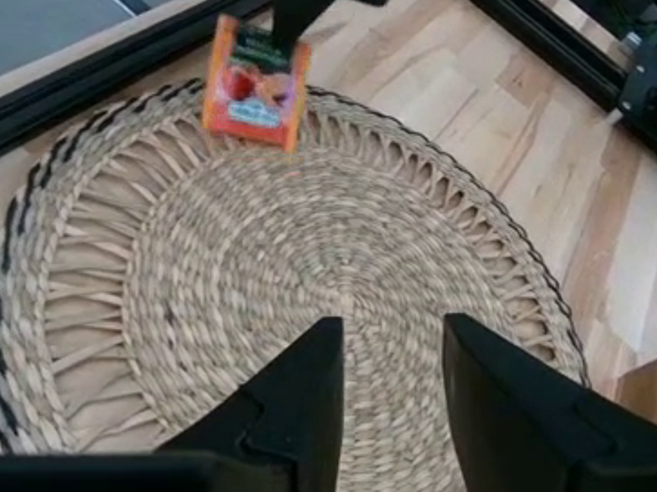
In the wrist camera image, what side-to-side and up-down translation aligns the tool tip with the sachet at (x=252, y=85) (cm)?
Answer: 7.2 to the left / 2.1 up
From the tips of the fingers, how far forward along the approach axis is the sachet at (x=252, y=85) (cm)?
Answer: 30.3
